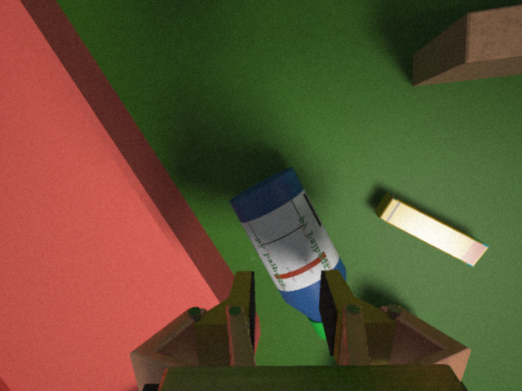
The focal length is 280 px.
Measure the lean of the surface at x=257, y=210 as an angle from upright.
81 deg
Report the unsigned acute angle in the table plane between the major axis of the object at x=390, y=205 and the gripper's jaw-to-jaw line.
27 deg
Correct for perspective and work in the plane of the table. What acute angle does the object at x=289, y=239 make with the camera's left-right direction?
61 deg
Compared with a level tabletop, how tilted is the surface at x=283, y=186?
42 deg
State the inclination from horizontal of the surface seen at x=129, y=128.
90 deg
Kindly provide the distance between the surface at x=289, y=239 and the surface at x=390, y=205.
0.068 metres
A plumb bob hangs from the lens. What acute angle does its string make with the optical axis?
17 deg
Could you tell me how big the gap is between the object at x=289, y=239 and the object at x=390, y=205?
0.033 metres
